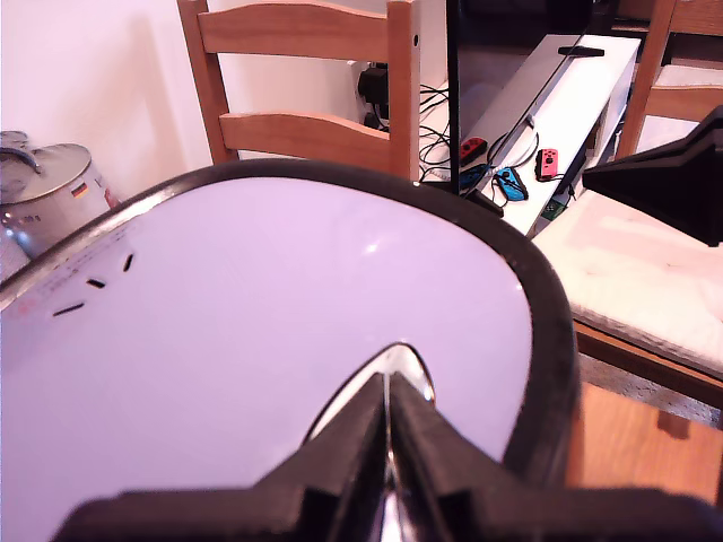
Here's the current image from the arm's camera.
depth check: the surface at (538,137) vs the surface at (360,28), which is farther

the surface at (538,137)

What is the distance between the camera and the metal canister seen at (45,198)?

around 425 millimeters

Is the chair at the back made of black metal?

No, the chair at the back looks like it is made of light brown wood.

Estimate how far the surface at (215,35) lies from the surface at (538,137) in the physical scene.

around 659 millimeters

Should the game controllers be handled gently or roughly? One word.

Gently

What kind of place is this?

It looks like a room in a home, with wooden chairs and a white TV stand.

